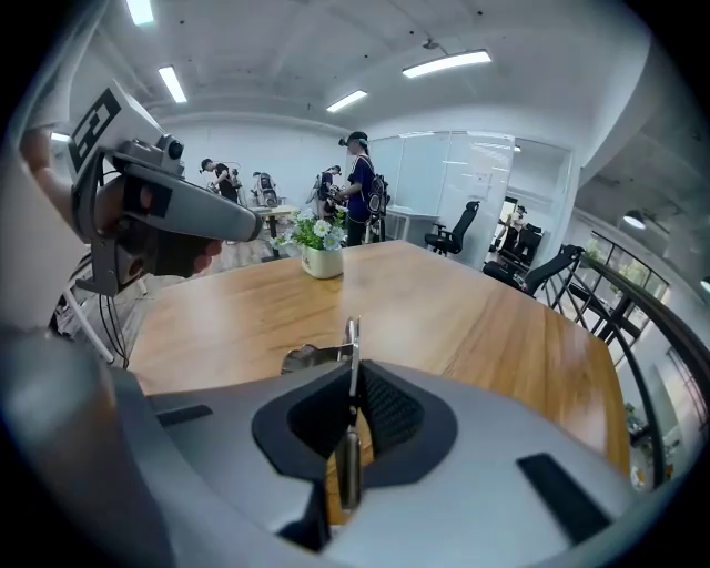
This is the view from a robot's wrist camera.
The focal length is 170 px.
<question>Please report how much more distance separates the camera from the spot at (402, 154) than from the spot at (430, 357).
[1] 1.80 meters
[2] 2.78 meters</question>
<answer>[2]</answer>
<question>the depth at the spot at (472, 159)?
[1] 2.09 meters
[2] 4.38 meters</question>
<answer>[1]</answer>
<question>What's the depth of the spot at (419, 213) in this frame?
[1] 2.60 meters
[2] 5.67 meters
[3] 1.76 meters
[4] 3.84 meters</question>
<answer>[1]</answer>
<question>Which is the more distant of the spot at (402, 222) and the spot at (351, 273)?
[1] the spot at (402, 222)
[2] the spot at (351, 273)</question>
<answer>[1]</answer>
<question>camera to the spot at (482, 253) distance pls
[1] 1.56 meters
[2] 1.00 meters
[3] 3.75 meters
[4] 2.42 meters</question>
<answer>[4]</answer>
